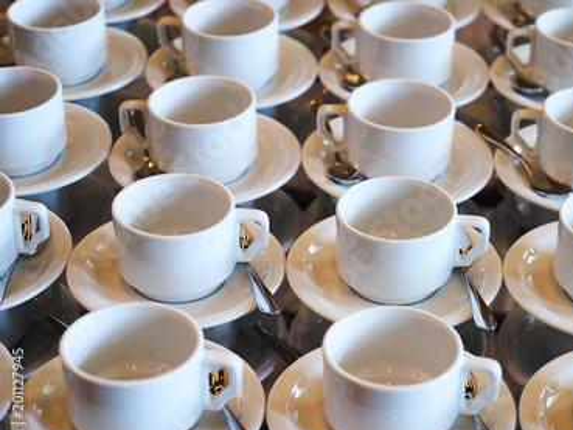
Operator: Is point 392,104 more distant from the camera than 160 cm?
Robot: No
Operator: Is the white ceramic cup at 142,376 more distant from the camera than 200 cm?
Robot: No
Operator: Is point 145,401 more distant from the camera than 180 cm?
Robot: No
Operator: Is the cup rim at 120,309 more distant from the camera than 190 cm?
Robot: No
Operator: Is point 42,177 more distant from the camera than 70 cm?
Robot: Yes
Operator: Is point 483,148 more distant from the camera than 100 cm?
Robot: Yes
